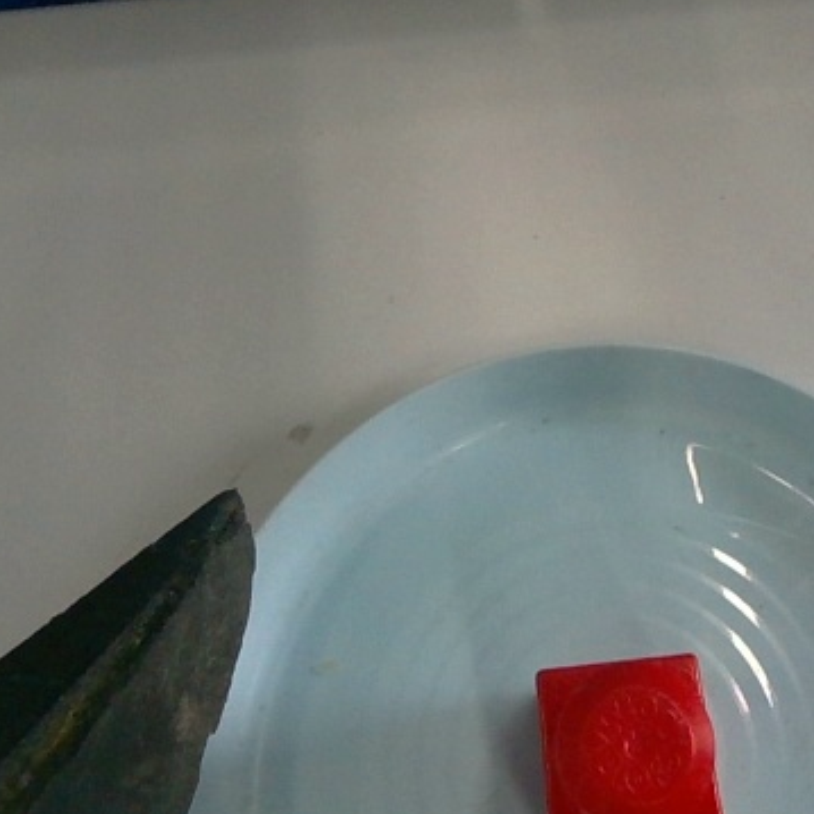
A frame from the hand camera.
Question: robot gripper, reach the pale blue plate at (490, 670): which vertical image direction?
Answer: Down.

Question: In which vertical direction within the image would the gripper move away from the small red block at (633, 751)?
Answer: Up.

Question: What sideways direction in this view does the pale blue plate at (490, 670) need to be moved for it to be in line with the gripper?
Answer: Right.

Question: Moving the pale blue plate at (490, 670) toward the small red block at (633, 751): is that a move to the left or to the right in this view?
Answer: Right.

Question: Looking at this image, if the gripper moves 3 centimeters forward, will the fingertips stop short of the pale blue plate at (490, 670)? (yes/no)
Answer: Yes.

